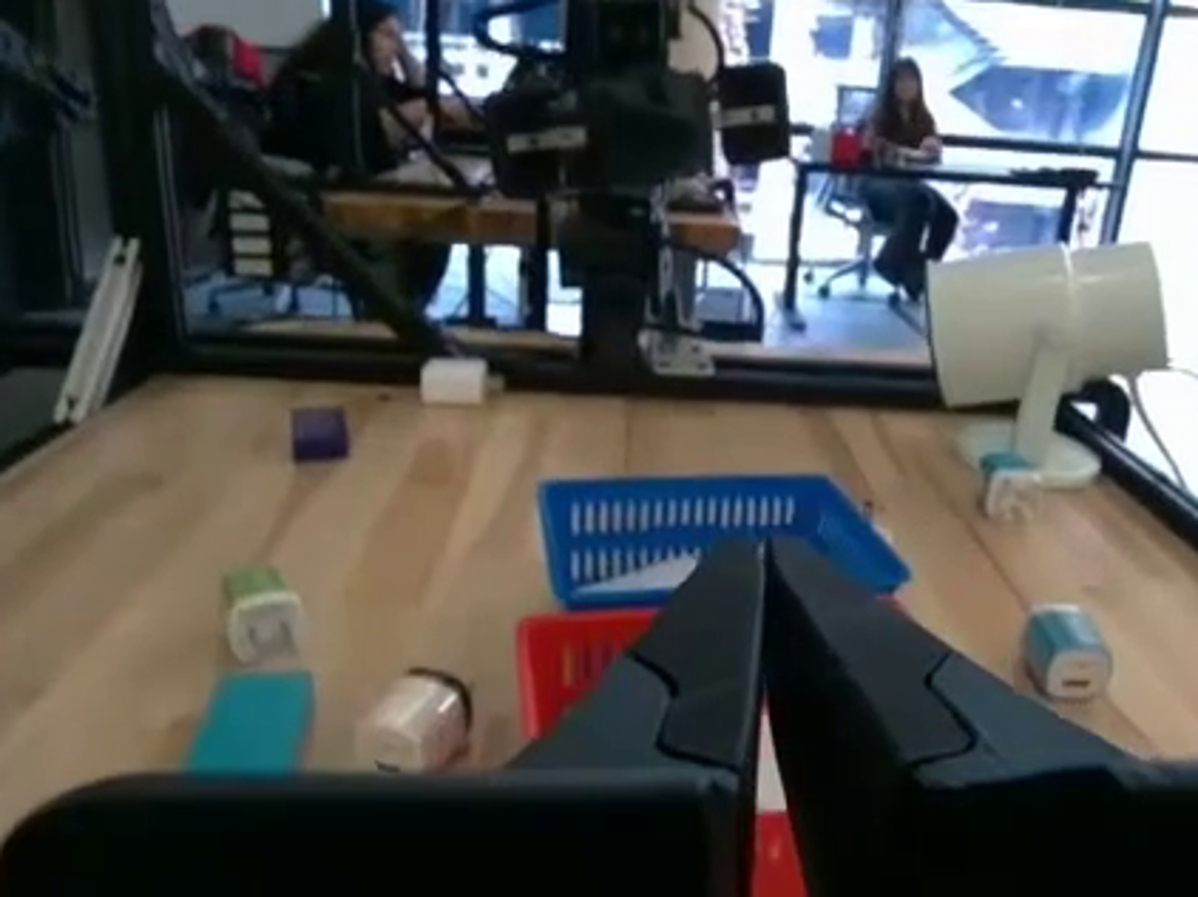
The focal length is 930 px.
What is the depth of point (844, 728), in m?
0.071
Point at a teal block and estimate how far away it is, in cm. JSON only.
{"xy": [262, 702], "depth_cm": 35.2}
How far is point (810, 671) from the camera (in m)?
0.081
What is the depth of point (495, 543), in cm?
51.4
